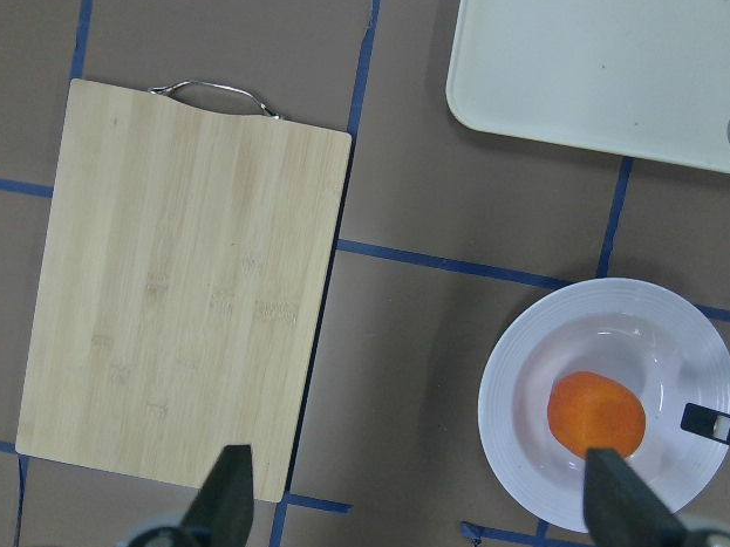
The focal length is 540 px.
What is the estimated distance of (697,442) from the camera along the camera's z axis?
0.474m

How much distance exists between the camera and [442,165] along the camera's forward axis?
1.561 feet

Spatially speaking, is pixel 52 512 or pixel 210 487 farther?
pixel 52 512

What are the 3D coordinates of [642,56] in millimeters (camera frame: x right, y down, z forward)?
(240, -188, 466)

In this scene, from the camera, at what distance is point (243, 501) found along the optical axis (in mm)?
139

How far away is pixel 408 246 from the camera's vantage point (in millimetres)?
482

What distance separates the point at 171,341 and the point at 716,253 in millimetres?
493

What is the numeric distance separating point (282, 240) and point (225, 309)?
8.0 centimetres

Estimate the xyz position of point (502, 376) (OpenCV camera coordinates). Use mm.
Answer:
(117, 88, 463)

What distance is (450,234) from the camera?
48.1cm

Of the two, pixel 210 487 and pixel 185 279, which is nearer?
pixel 210 487

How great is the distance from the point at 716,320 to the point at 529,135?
24.1cm

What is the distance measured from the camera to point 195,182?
1.547 feet

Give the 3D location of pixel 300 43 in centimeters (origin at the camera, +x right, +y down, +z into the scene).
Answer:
(-5.6, -19.8, 46.8)

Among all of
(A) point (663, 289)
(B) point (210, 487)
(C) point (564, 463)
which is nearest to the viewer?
(B) point (210, 487)

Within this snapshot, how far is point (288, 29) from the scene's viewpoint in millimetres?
467

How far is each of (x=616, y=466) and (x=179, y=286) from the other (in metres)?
0.413

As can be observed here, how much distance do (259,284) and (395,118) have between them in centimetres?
18.7

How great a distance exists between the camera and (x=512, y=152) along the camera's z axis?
1.557ft

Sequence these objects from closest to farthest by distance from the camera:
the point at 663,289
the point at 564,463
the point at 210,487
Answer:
the point at 210,487, the point at 663,289, the point at 564,463

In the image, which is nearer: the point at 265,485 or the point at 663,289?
the point at 663,289

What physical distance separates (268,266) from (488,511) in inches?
11.94

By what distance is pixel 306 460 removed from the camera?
1.638ft
